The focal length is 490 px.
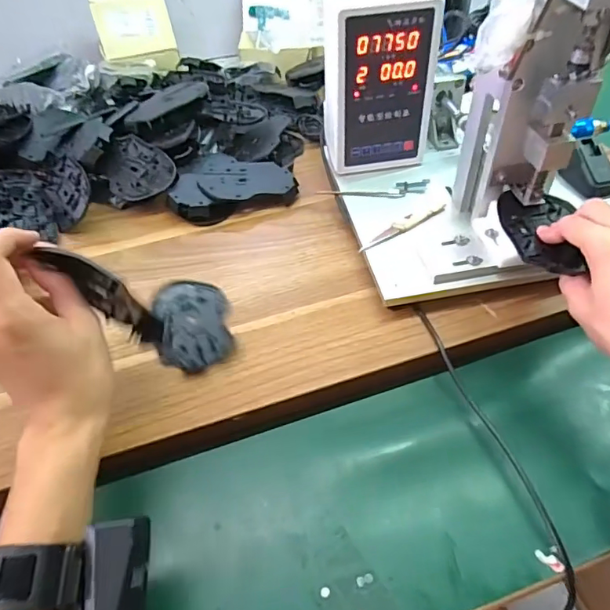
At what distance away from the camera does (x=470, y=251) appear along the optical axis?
47.2 cm

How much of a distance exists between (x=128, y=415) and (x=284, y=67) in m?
0.680

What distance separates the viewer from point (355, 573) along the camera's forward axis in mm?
343

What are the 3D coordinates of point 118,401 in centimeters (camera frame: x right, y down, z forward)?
(-14.8, 7.7, 39.1)

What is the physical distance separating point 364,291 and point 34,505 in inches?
12.64

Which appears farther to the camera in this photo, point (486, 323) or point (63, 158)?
point (63, 158)

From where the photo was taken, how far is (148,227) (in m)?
0.572

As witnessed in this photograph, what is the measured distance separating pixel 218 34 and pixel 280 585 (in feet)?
2.980

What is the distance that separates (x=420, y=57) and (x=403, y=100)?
0.045 meters

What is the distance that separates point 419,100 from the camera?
1.767 ft

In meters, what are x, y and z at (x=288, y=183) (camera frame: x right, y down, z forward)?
(-0.020, -0.145, 0.588)

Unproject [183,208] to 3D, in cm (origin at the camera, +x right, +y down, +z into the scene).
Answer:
(-13.9, -11.0, 56.6)

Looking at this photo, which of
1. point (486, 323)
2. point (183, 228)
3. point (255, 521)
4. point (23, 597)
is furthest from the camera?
point (183, 228)

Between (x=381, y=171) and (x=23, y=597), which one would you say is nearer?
(x=23, y=597)

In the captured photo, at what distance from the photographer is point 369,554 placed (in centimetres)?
34.9

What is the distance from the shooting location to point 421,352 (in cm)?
43.4

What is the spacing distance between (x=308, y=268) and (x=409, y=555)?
0.280 m

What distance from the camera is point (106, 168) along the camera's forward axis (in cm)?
59.2

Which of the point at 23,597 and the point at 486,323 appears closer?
the point at 23,597

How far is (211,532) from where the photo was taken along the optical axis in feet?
1.194

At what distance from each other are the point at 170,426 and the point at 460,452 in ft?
0.770

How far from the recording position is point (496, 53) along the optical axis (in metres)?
0.376

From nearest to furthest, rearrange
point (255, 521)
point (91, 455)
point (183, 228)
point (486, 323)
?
point (91, 455), point (255, 521), point (486, 323), point (183, 228)
